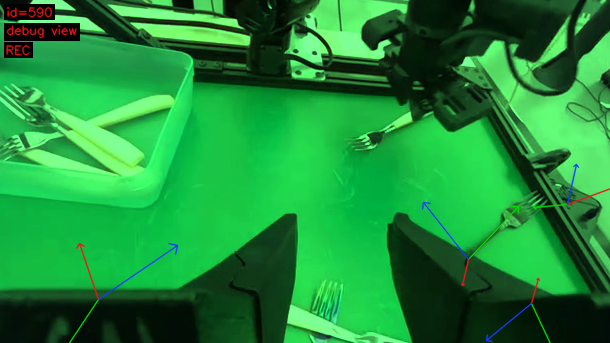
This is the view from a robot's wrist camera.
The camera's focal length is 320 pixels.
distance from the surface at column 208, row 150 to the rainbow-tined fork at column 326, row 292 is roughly 214 mm
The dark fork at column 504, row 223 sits 392 mm from the camera.
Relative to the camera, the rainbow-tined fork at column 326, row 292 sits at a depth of 307 mm.
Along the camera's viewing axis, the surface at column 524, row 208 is 410 mm out.
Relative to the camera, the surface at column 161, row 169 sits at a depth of 327 mm.
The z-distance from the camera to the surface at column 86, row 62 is 393 mm.
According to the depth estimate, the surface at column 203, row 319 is 37 mm from the camera.
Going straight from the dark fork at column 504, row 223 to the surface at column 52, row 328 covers 457 mm.
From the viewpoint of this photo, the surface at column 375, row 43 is 396 mm away.
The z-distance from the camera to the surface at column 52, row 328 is 36 mm.
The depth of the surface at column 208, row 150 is 386 mm.
